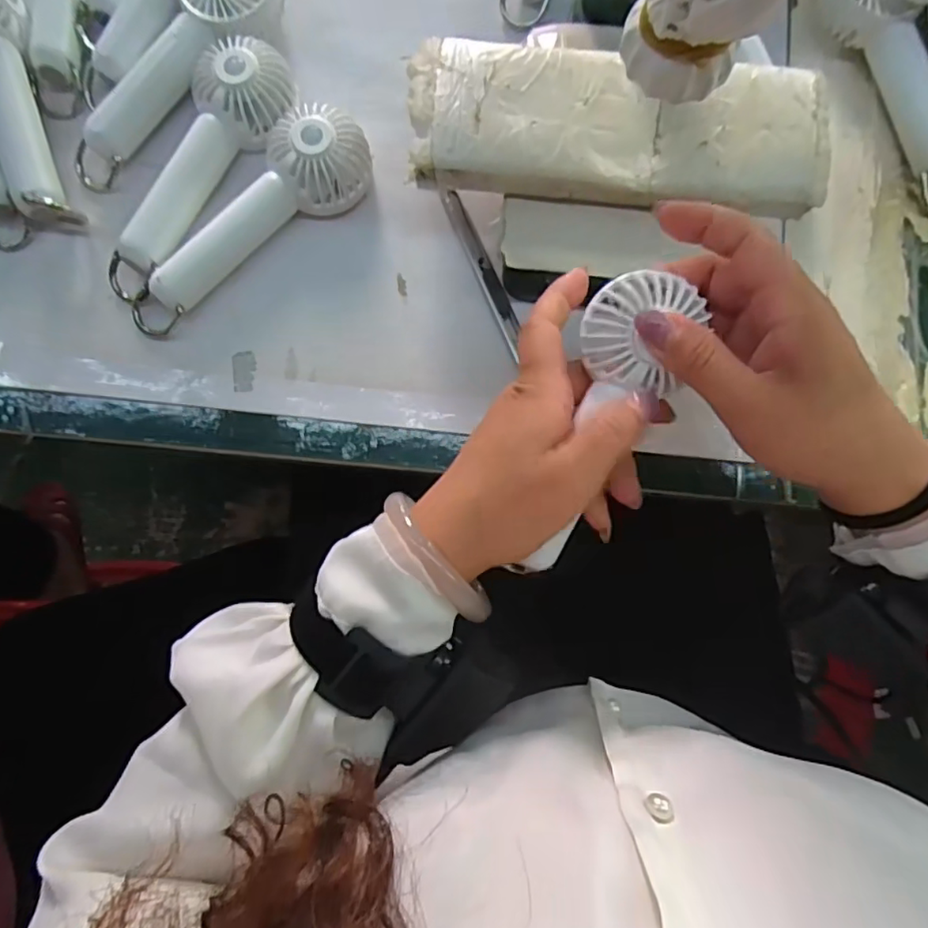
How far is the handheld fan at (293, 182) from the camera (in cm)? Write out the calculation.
Edge pixels: (354, 121), (142, 333)
True size ≈ 16.9 cm
Size in pixels = √((354 − 142)² + (333 − 121)²) = 300 px
Focal length ≈ 580 px
Distance from the camera = focal length × true size / size in pixels = 580 × 16.9 / 300 = 32.7 cm
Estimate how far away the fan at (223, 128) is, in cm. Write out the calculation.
Edge pixels: (277, 51), (109, 284)
True size ≈ 16.2 cm
Size in pixels = √((277 − 109)² + (284 − 51)²) = 287 px
Distance from the camera = focal length × true size / size in pixels = 580 × 16.2 / 287 = 32.7 cm
